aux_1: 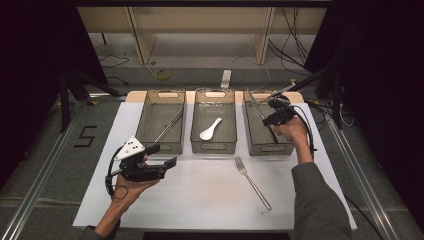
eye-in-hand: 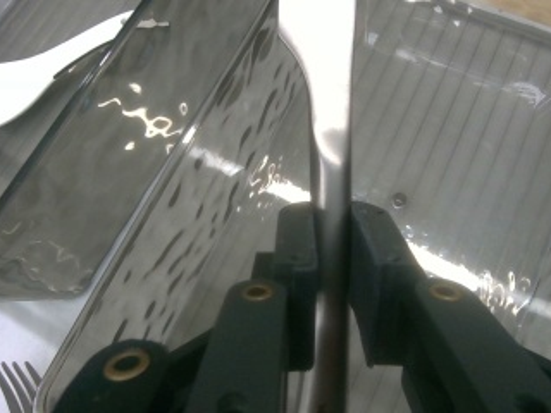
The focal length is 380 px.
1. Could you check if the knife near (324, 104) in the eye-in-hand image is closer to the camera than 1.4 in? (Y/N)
N.
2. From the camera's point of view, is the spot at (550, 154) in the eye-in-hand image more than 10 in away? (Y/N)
N.
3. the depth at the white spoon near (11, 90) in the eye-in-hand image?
8.5 in.
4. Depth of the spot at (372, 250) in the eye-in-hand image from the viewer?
2.9 in.
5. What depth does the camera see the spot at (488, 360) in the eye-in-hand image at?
1.9 in.
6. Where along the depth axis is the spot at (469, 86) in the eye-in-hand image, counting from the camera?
7.8 in.
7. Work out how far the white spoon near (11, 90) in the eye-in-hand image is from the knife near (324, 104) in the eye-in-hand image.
8.2 in.
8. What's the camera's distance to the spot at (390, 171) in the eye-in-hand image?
7.6 in.
